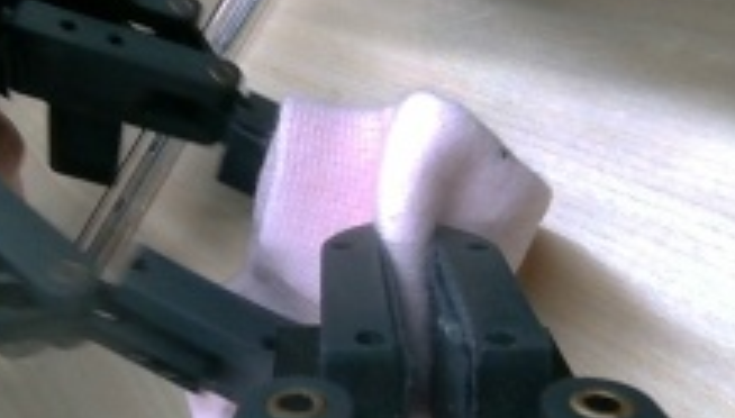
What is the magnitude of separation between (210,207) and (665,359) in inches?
5.38

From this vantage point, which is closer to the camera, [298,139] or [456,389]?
[456,389]

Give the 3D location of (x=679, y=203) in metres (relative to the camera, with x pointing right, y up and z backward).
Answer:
(0.056, 0.001, -0.134)

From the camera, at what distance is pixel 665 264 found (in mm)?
131

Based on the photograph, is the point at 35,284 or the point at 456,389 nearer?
the point at 456,389

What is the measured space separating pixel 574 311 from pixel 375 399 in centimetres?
7.4

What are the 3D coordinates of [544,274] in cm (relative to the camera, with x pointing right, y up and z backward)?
(3.4, -1.3, -14.4)

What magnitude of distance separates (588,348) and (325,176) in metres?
0.058

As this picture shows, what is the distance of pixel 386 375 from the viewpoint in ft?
0.240

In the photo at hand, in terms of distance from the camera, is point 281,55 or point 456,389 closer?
point 456,389

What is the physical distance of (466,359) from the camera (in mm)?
75

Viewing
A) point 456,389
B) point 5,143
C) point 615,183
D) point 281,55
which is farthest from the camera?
point 281,55

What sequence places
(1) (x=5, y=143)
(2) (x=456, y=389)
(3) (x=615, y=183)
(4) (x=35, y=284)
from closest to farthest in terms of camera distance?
(2) (x=456, y=389) → (4) (x=35, y=284) → (3) (x=615, y=183) → (1) (x=5, y=143)

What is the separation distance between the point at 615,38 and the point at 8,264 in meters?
0.125

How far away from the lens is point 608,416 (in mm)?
67

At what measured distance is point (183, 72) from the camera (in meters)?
0.160

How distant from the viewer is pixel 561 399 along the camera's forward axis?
0.229 feet

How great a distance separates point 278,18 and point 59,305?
0.139m

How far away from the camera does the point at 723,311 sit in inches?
4.81

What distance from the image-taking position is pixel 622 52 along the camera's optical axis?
6.03 inches

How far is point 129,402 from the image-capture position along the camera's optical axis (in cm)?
20.4

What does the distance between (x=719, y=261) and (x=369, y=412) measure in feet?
0.262

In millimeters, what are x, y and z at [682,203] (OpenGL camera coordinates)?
(56, 1, -133)
